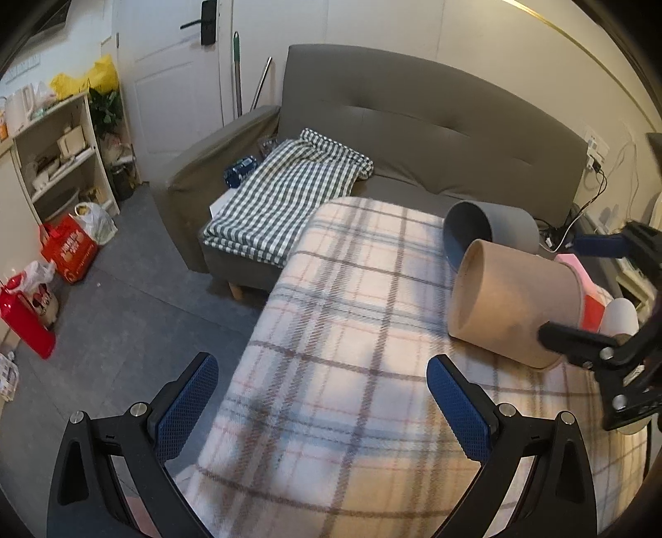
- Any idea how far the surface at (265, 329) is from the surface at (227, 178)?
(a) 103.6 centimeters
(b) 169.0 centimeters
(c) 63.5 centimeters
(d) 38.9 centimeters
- c
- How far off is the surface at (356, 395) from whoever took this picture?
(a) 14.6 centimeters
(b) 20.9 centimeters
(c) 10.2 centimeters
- a
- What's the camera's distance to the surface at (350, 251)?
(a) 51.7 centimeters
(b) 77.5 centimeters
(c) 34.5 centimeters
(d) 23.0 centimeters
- d
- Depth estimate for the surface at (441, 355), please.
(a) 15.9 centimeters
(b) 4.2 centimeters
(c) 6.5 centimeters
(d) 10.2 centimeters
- d
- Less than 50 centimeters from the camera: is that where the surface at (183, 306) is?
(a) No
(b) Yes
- a
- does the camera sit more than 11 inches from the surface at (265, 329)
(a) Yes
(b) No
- b
